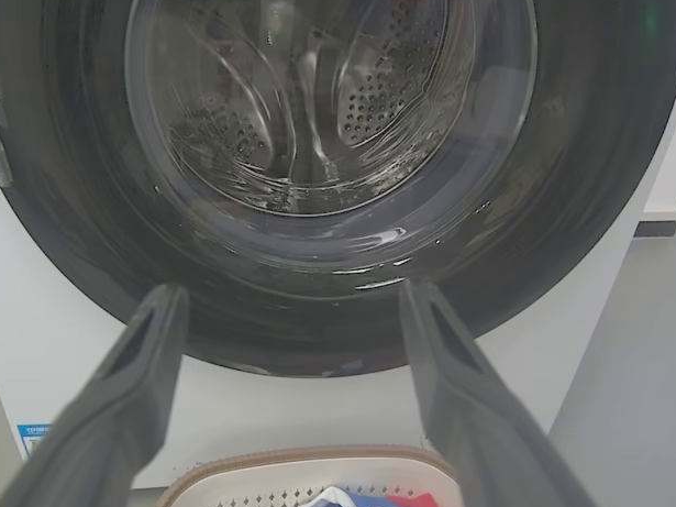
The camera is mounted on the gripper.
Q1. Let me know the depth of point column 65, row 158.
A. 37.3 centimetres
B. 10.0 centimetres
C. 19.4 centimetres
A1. A.

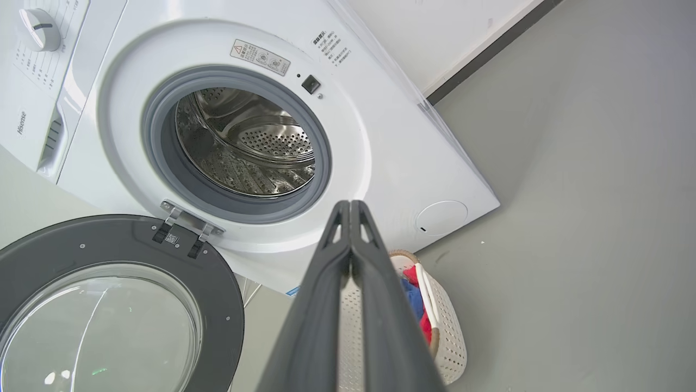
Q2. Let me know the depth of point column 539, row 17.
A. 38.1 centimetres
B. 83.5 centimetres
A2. B.

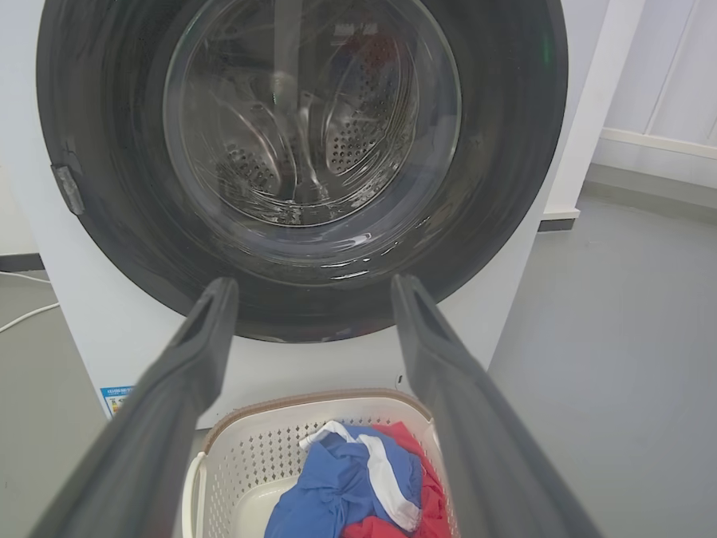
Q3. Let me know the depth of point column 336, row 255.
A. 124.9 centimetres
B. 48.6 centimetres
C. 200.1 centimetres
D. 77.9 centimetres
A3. B.

